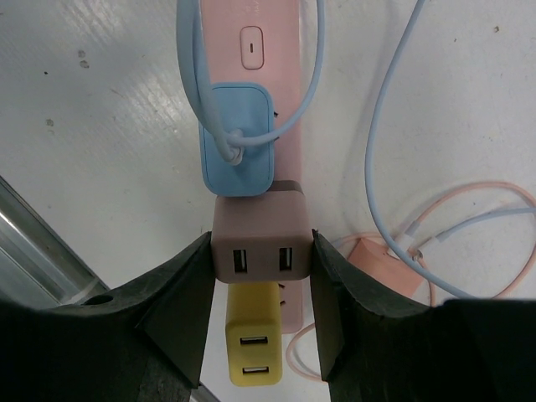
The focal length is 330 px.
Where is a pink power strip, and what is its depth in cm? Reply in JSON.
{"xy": [252, 35], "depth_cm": 14.8}
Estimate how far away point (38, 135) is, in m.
0.185
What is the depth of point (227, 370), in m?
0.247
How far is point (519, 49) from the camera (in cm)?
18.2
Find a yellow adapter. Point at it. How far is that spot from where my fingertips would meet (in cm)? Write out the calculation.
Where the fingertips would meet: at (262, 240), depth: about 14.9 cm
Yellow adapter: at (254, 309), depth: about 15.4 cm
Ahead = object depth - fingertip depth = 15.4 - 14.9 = 0.5 cm
Right of the fingertips: about -0.4 cm
Down from the fingertips: about 3.3 cm
Distance = sqrt(ahead^2 + right^2 + down^2) = sqrt(0.5^2 + (-0.4)^2 + 3.3^2) = 3.4 cm
